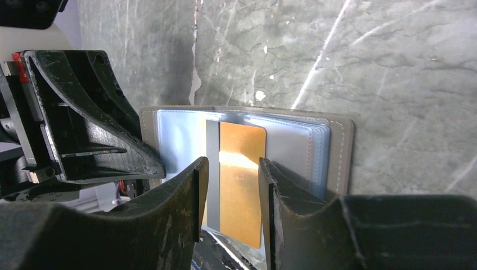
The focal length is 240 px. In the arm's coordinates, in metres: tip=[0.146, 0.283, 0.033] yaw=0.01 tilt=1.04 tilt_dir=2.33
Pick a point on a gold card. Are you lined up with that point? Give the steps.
Gold card: at (242, 138)
Spot straight below the gripper: (248, 160)
Error right in the image ≈ -0.004 m
Error up in the image ≈ 0.015 m
Image right, in the arm's axes = (cos(yaw), sin(yaw)) = (cos(0.01), sin(0.01)) = (1.000, 0.010)
Image up, in the arm's axes = (-sin(yaw), cos(yaw)) = (-0.010, 1.000)
Move = error right · image right + error up · image up = -0.004 · (1.000, 0.010) + 0.015 · (-0.010, 1.000) = (-0.004, 0.015) m
New position = tip + move = (0.146, 0.283) + (-0.004, 0.015) = (0.142, 0.298) m
Length of the move = √((-0.004)² + 0.015²) = 0.016 m
Lined up (within 0.02 m)? 0.016 < 0.02, so yes
